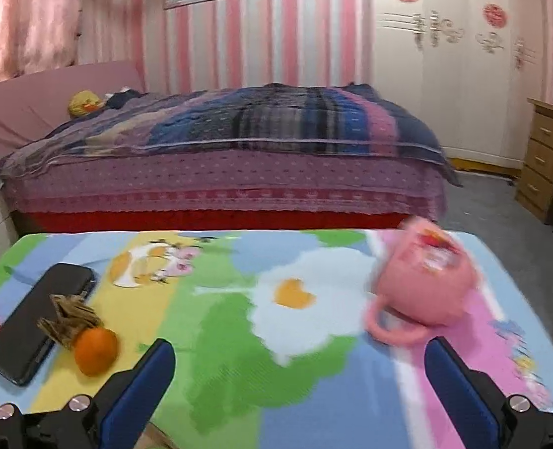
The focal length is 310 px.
Prompt: What is the depth value of pixel <434, 397>? Answer in cm.
Response: about 16.3 centimeters

Prompt: By what amount is pixel <89, 187> deeper than pixel <87, 302>? Answer in cm.
Response: about 81.6 centimeters

Prompt: Between pixel <434, 397> and pixel <188, 55>, how far is it? Answer in cm.
Response: about 317.0 centimeters

Prompt: What's the camera's distance to pixel <282, 77>? Answer in cm.
Response: about 261.5 centimeters

Prompt: How far away from the viewer does pixel <285, 409> sit? Answer in cm.
Response: about 17.1 centimeters

